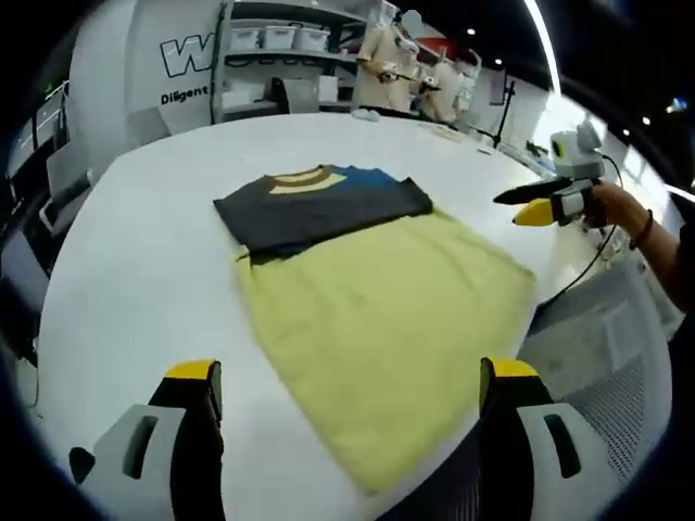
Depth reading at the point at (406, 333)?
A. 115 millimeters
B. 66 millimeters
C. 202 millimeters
C.
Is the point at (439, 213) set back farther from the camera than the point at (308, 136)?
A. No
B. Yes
A.
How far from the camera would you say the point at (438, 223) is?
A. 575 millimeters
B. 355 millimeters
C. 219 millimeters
B.
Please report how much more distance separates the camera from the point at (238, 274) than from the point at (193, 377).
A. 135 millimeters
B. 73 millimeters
A.
